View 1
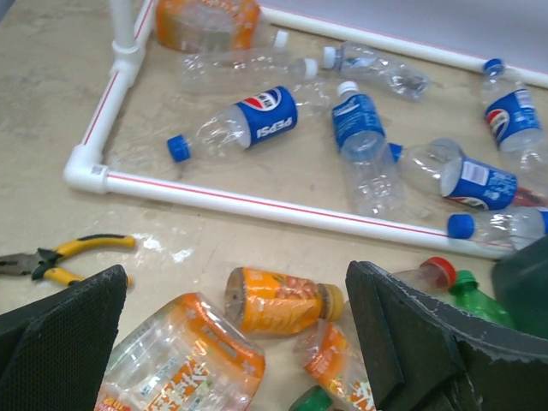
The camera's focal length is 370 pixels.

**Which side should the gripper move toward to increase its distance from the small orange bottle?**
left

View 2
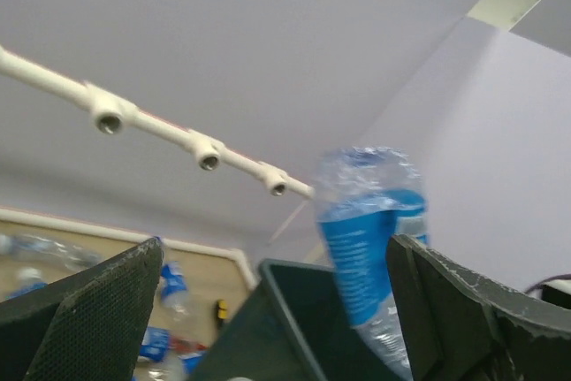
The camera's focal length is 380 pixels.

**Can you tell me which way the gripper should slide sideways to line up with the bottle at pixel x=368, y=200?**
right

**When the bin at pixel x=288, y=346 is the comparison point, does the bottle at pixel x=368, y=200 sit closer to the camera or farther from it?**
closer

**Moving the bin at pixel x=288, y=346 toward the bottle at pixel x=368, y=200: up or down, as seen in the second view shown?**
up

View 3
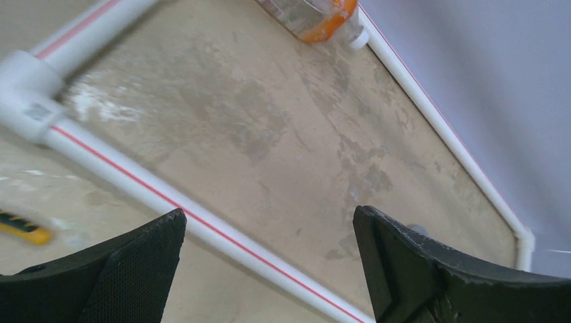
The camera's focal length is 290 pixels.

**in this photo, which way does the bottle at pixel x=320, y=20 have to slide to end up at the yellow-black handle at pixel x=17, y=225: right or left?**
left

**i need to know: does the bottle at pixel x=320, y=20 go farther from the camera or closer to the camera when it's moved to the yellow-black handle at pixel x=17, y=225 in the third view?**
closer

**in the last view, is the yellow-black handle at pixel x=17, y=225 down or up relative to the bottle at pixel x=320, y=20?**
down

